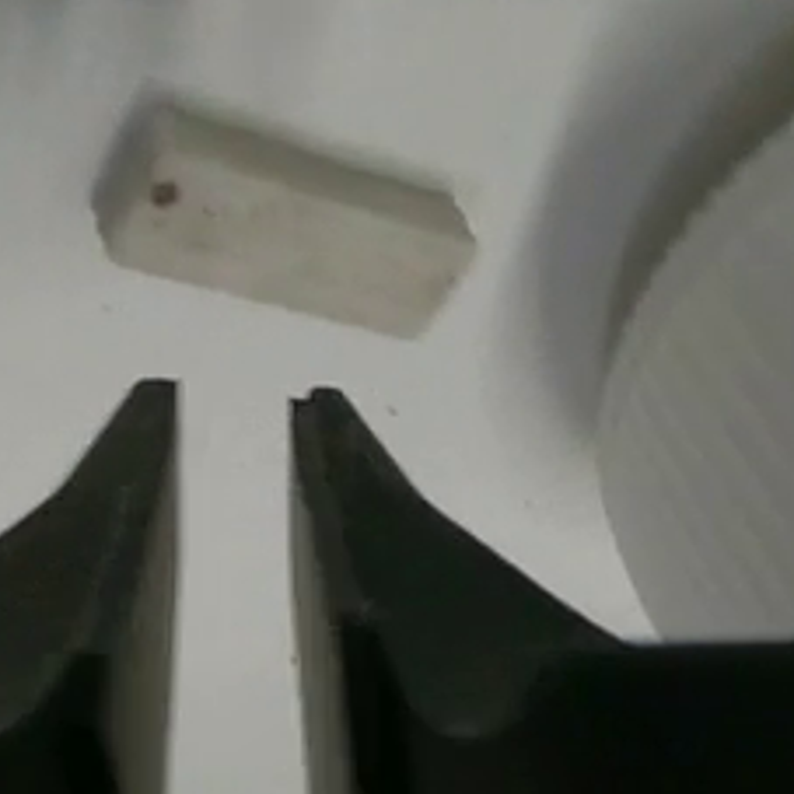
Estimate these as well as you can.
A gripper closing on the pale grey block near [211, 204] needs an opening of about 0.023 meters.
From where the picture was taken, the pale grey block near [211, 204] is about 0.189 meters away.
